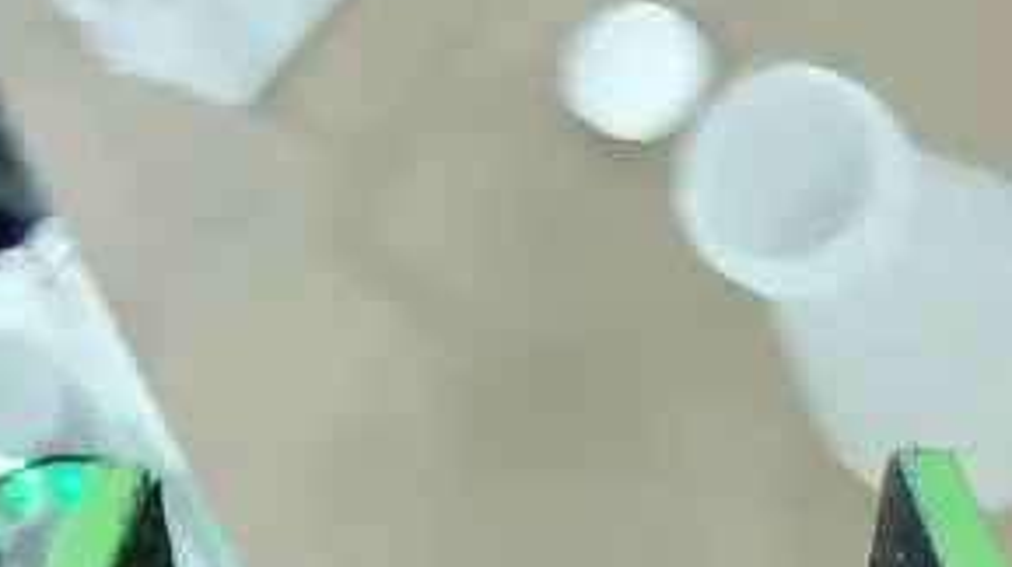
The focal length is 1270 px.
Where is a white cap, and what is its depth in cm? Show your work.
Pixel: (639, 61)
Edges: (604, 134), (666, 9)
Size in the image = sqrt((666 - 604)^2 + (134 - 9)^2) = 140 px
Actual size ≈ 5.5 cm
Distance = focal length * actual size / size in the image = 1270 * 5.5 / 140 = 49.9 cm
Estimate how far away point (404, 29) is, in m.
0.57
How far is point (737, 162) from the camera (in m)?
0.26
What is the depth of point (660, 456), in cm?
42.7
